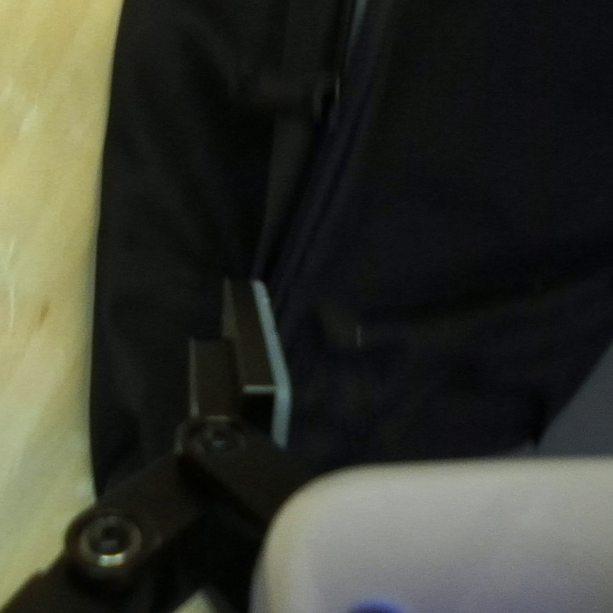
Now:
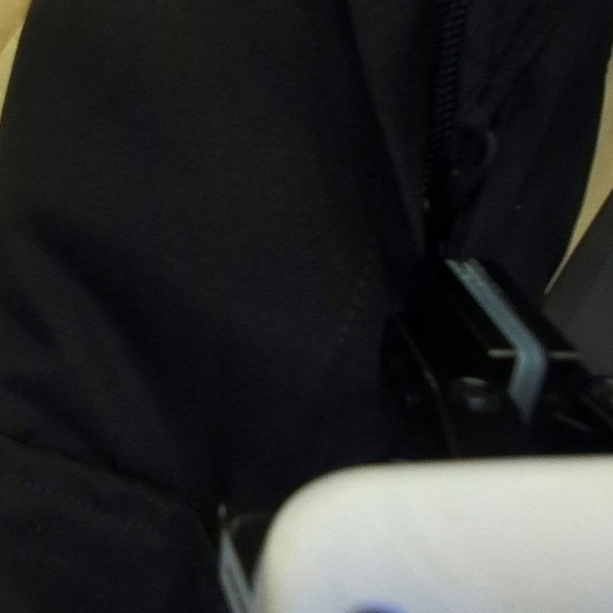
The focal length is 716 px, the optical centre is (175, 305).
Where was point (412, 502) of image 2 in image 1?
on the gripper
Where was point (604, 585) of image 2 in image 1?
on the gripper
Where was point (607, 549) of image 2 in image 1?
on the gripper
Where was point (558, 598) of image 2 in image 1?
on the gripper
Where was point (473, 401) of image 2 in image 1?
on the gripper
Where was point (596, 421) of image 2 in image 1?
on the gripper
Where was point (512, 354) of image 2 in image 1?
on the gripper
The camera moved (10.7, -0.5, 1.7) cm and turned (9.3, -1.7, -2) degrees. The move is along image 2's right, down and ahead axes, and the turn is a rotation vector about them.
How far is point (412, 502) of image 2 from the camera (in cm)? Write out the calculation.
Match in image 1: it moves with the camera, so can't triangulate
Depth ≈ 7.5 cm
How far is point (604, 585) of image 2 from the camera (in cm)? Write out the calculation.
Match in image 1: it moves with the camera, so can't triangulate
Depth ≈ 6.7 cm
